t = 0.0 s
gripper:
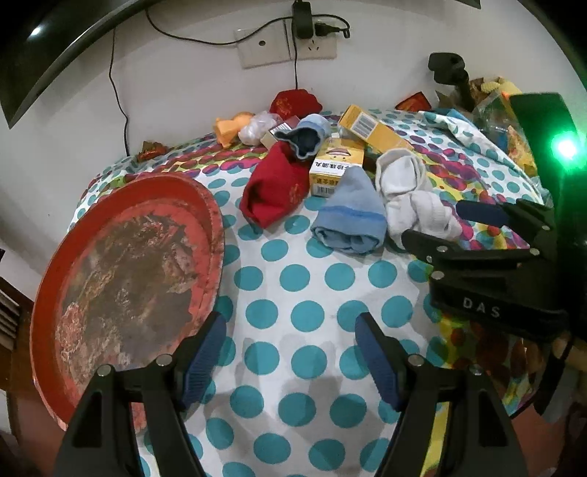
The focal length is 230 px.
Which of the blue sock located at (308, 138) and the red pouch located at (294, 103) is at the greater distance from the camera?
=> The red pouch is further.
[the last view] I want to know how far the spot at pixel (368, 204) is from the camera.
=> The depth is 166 millimetres.
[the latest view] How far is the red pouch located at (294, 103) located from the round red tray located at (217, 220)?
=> I'd say 266 millimetres.
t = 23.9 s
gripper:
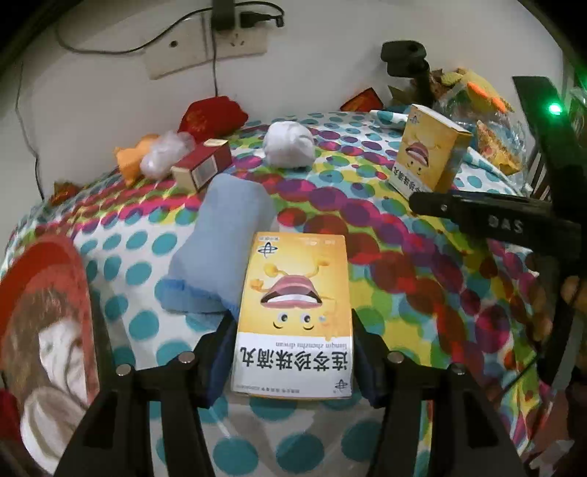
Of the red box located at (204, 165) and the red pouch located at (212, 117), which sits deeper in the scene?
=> It's the red pouch.
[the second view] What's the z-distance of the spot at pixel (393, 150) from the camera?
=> Somewhere near 246 millimetres.
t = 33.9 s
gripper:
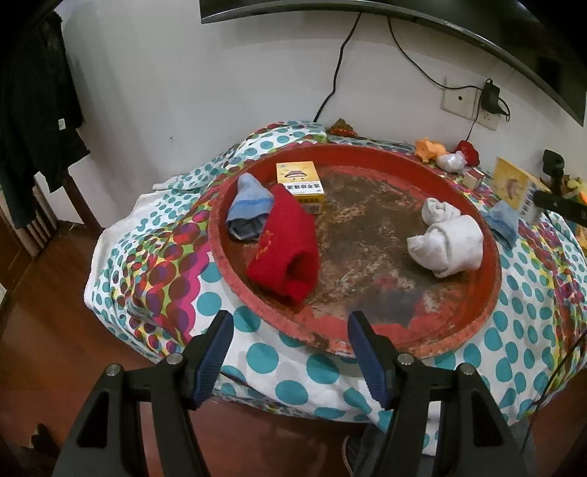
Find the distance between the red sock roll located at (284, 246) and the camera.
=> Its depth is about 163 millimetres.
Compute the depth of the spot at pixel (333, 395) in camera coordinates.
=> 133 millimetres.
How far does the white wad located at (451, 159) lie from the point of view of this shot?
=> Estimated at 329 millimetres.
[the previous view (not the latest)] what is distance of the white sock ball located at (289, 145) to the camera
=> The white sock ball located at (289, 145) sits about 185 millimetres away.
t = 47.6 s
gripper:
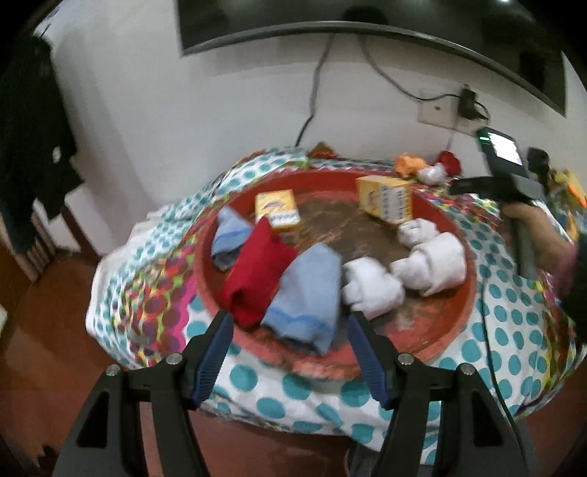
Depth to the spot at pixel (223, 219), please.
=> Somewhere near 258 millimetres.
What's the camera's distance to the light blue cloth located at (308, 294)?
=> Close to 177 millimetres.
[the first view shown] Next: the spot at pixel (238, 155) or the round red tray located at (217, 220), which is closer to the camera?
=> The round red tray located at (217, 220) is closest.
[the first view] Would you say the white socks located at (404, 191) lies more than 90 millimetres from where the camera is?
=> yep
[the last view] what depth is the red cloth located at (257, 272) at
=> It's about 188 millimetres away.
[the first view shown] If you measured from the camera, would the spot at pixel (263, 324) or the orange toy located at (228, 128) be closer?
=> The spot at pixel (263, 324), it seems.
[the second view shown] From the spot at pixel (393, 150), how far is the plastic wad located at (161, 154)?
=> The distance is about 276 millimetres.
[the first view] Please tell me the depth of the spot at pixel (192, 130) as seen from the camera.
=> It's 369 millimetres away.
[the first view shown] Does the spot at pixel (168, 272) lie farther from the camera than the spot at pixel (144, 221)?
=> nope
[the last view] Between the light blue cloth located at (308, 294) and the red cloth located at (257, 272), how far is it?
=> Roughly 47 millimetres in a straight line.
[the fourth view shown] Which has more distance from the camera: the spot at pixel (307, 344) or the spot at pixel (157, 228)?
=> The spot at pixel (157, 228) sits farther back.
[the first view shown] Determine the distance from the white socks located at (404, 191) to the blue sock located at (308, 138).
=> The distance is about 119 millimetres.
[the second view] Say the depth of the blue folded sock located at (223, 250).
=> About 112 millimetres from the camera.
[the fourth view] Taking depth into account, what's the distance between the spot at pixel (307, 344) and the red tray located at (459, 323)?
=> About 132 millimetres.
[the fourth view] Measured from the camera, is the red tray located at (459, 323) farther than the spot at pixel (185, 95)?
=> nope
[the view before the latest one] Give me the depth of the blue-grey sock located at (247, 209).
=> Looks like 215 millimetres.
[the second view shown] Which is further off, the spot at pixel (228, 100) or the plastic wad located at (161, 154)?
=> The more distant is the spot at pixel (228, 100).
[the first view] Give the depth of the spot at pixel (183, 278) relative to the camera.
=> Estimated at 193 millimetres.
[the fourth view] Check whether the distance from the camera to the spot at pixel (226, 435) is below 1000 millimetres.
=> yep
